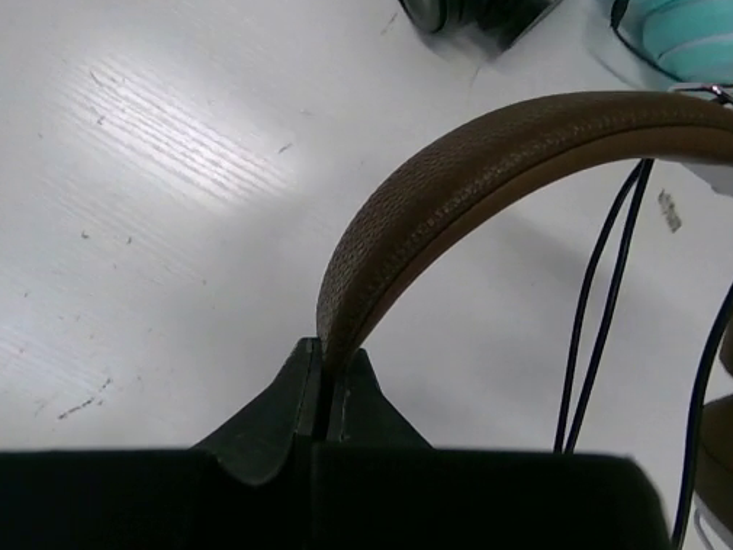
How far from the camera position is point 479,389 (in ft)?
1.31

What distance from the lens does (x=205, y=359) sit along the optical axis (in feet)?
1.19

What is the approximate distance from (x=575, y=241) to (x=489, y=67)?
13.2 centimetres

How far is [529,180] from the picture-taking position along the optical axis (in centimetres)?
11.6

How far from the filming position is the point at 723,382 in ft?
1.43

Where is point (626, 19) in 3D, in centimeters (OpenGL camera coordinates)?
(16.5, 16.2, -36.7)

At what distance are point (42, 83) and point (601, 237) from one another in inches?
14.54

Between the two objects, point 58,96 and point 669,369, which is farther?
point 669,369

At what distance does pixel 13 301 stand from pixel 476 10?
32.0 cm

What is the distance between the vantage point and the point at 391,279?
0.12 meters

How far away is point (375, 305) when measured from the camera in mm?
118

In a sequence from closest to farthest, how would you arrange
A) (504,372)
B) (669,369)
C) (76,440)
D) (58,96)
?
(58,96), (76,440), (504,372), (669,369)

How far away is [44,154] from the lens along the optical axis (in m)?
0.33

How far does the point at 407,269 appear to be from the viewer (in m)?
0.12

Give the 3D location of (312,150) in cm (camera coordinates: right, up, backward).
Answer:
(-3.4, 7.8, -36.0)

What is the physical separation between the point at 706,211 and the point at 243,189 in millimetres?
331

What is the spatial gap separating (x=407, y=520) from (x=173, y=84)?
35.4 cm

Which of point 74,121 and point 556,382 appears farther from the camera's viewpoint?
point 556,382

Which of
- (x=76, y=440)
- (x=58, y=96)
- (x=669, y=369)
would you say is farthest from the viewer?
(x=669, y=369)

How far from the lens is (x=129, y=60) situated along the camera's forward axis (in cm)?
33.4

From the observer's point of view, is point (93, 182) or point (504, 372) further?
point (504, 372)

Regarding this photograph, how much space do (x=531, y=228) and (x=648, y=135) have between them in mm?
278

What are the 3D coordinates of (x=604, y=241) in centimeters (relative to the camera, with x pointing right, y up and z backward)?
(16.6, 2.3, -40.1)
